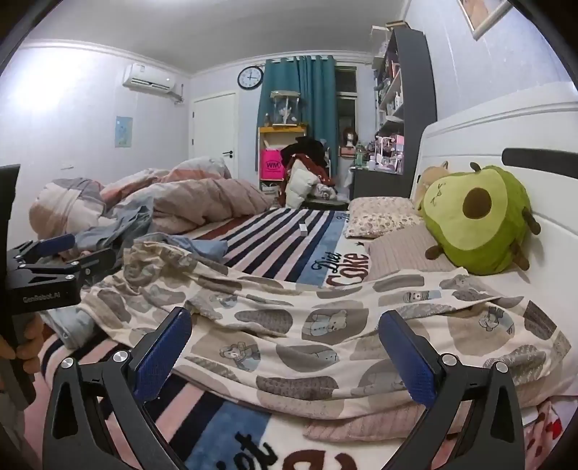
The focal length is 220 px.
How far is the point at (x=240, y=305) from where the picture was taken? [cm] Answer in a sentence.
The point at (x=240, y=305) sits about 45.5 cm away.
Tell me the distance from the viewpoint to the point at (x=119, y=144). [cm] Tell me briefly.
201.3 cm.
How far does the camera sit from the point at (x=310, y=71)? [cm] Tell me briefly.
Depth: 235.9 cm.
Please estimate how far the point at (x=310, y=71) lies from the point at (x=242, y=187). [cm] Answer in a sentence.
My estimate is 250.5 cm.
